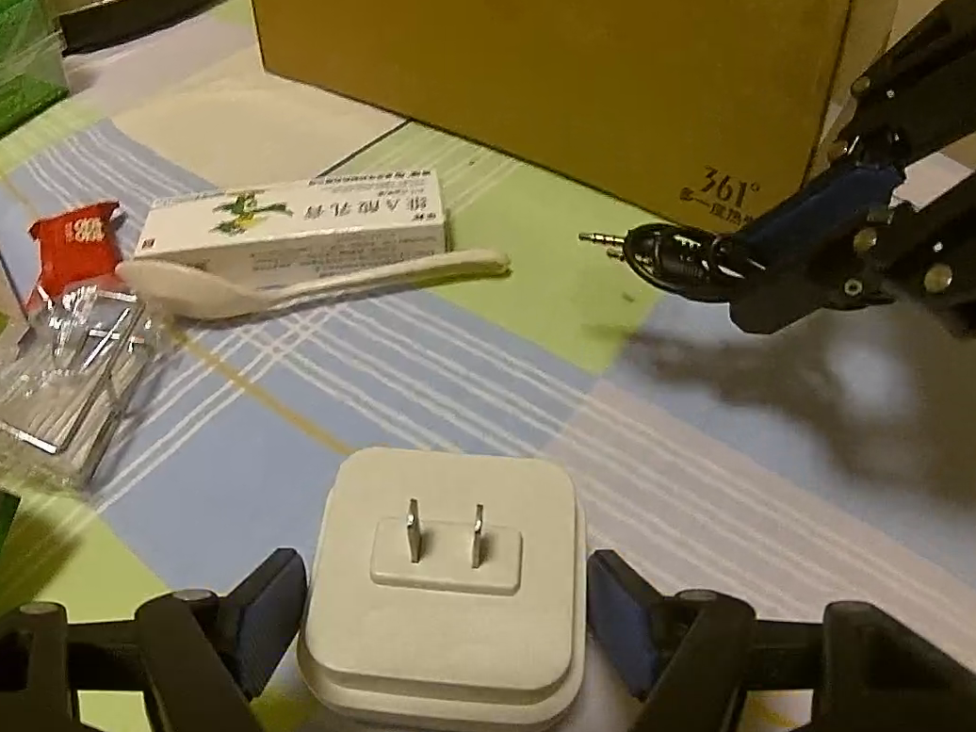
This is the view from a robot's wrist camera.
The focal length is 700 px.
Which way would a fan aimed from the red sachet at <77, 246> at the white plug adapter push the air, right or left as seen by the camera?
right
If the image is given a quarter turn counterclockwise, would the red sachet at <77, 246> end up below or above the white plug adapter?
below
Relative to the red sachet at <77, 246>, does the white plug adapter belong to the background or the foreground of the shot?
the foreground
